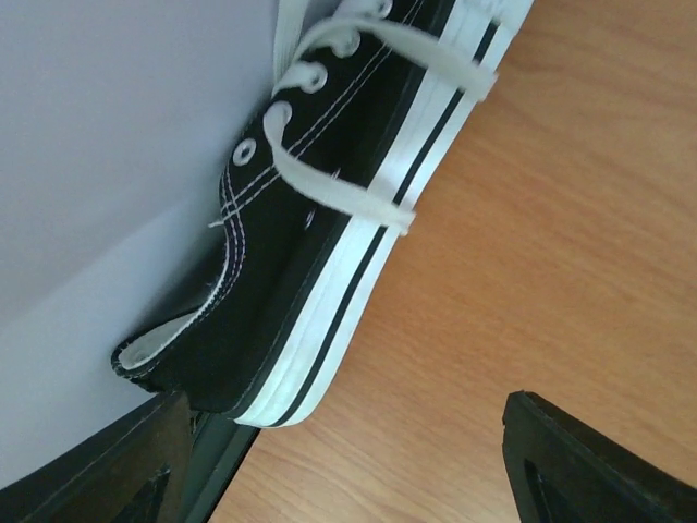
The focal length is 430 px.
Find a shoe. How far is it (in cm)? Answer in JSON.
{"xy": [281, 300], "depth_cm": 15.2}
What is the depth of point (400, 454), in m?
0.183
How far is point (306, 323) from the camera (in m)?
0.153
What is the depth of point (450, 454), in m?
0.179
